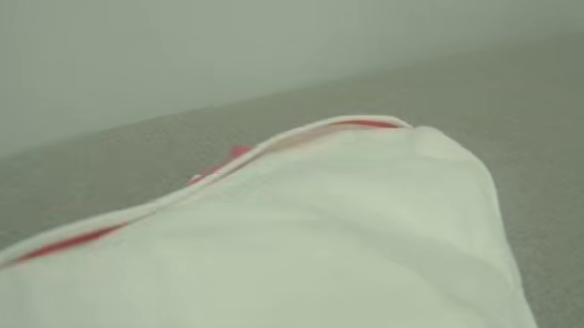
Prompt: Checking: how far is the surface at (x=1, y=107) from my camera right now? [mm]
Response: 405 millimetres.

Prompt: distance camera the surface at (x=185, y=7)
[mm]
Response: 416 millimetres.

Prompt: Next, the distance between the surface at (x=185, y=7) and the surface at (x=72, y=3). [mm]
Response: 92 millimetres.

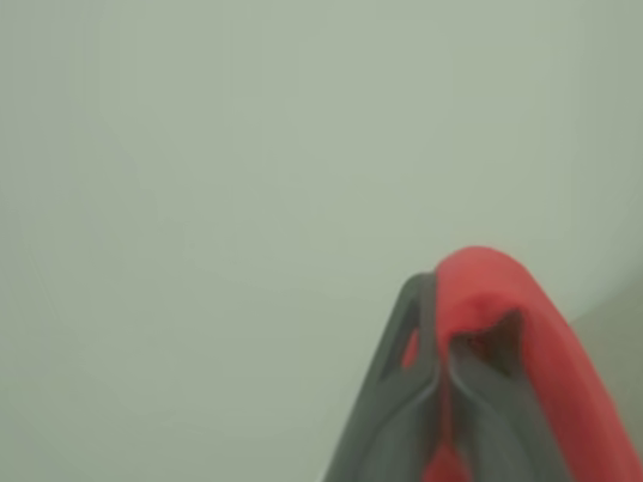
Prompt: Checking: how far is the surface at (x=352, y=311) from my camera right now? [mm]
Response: 672 millimetres.

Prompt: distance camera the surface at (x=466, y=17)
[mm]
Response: 643 millimetres.

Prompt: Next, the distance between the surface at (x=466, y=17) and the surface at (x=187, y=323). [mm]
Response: 442 millimetres.

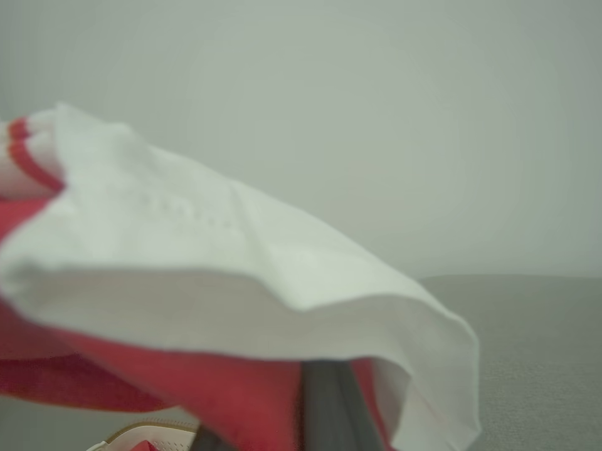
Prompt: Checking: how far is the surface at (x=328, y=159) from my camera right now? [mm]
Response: 596 millimetres.

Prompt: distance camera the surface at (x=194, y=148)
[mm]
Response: 642 millimetres.

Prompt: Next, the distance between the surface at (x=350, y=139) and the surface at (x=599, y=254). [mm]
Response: 493 millimetres.

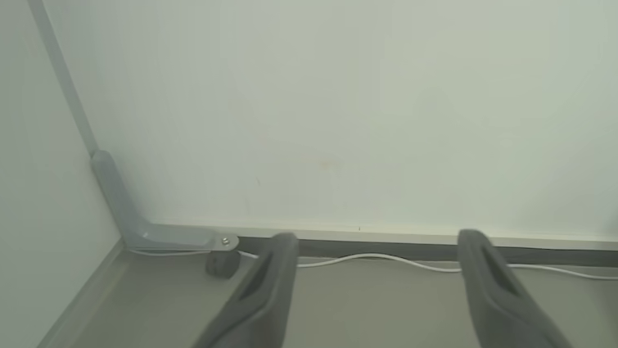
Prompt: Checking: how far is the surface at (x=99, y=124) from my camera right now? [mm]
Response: 702 millimetres.

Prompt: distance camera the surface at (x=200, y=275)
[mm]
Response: 764 millimetres.

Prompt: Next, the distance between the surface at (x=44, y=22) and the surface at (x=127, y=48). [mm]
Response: 98 millimetres.

